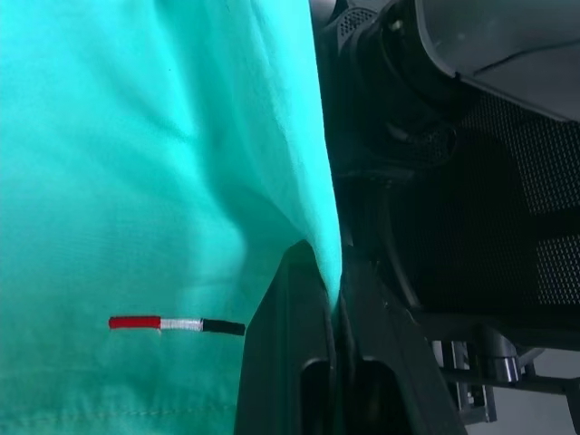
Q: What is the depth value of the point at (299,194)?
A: ~73 mm
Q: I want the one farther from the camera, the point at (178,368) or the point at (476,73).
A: the point at (476,73)
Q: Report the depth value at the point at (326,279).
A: ~72 mm
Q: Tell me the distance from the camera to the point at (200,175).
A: ~103 mm
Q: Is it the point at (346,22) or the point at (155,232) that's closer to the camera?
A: the point at (155,232)
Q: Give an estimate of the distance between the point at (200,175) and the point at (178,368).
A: ~52 mm
